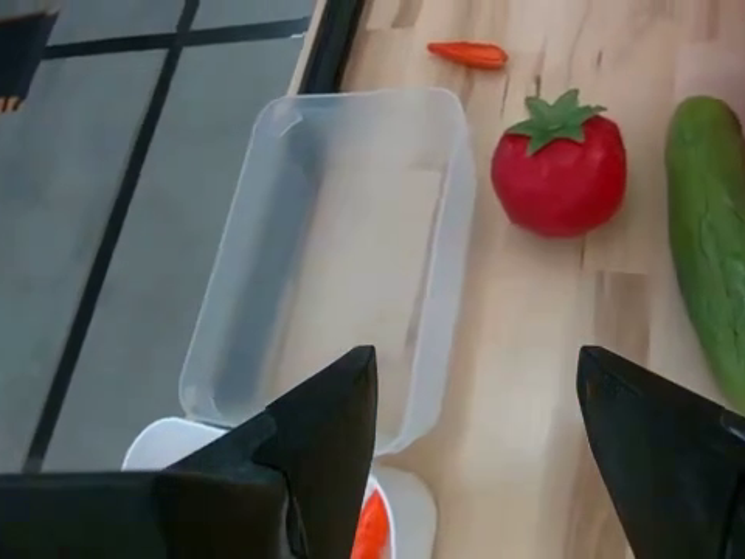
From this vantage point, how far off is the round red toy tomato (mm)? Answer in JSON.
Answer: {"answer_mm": 233}
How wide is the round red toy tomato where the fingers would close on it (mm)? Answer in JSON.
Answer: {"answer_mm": 63}
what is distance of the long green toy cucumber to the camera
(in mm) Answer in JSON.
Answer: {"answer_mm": 217}
